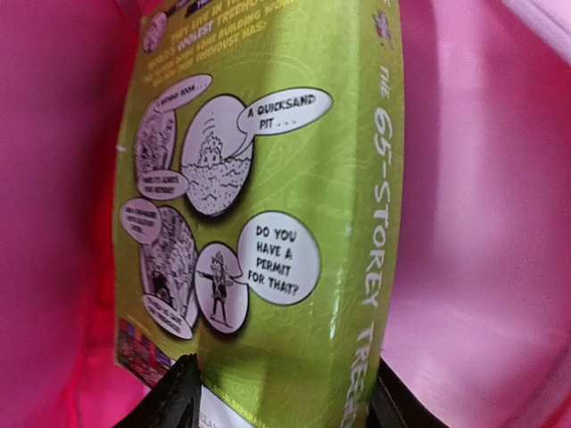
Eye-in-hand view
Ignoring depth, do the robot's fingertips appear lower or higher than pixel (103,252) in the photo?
Lower
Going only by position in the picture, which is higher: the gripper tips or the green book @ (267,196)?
The green book @ (267,196)
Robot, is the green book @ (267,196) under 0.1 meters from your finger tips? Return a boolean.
True
